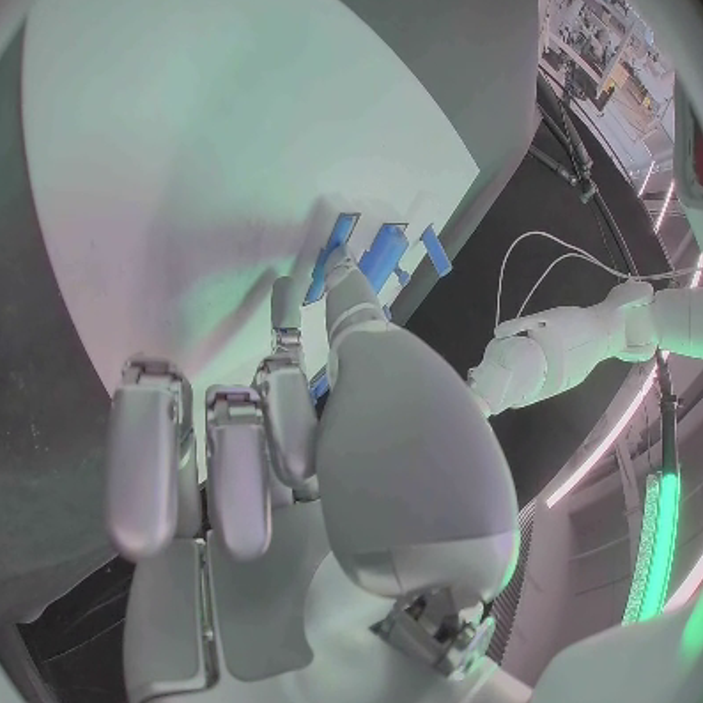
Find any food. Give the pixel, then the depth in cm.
I can't see the food here.
From this vantage point, how far off is the spot at (393, 285)? Use cm. Round it.
The depth is 31cm.
Can the camera see the blocks right now? (Y/N)
Y
